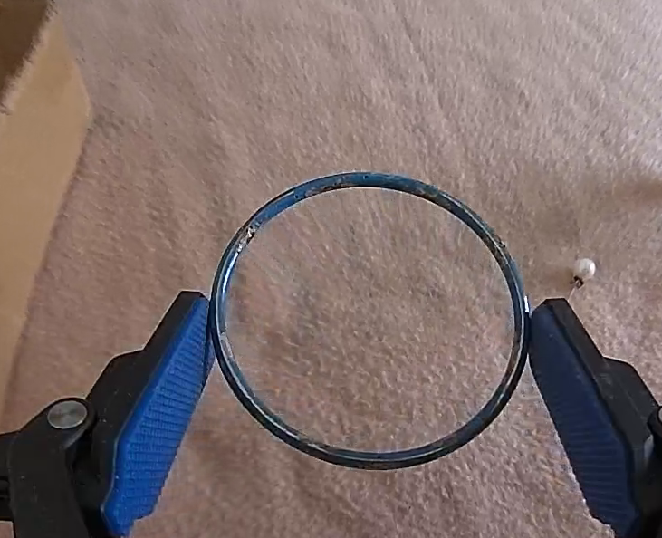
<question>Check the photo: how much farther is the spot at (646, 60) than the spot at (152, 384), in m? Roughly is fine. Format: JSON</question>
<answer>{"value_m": 0.16}</answer>
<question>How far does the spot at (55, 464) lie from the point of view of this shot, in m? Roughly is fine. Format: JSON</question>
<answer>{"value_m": 0.07}</answer>
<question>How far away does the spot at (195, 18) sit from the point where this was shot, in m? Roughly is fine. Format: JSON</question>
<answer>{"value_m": 0.25}</answer>
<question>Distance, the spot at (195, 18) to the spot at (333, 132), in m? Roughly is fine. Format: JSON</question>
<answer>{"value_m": 0.10}</answer>
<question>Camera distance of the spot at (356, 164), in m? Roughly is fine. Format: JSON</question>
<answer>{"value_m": 0.21}</answer>
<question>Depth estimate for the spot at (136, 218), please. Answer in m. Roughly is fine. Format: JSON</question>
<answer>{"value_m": 0.20}</answer>
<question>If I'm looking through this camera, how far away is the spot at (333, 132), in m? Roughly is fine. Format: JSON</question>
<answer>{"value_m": 0.22}</answer>
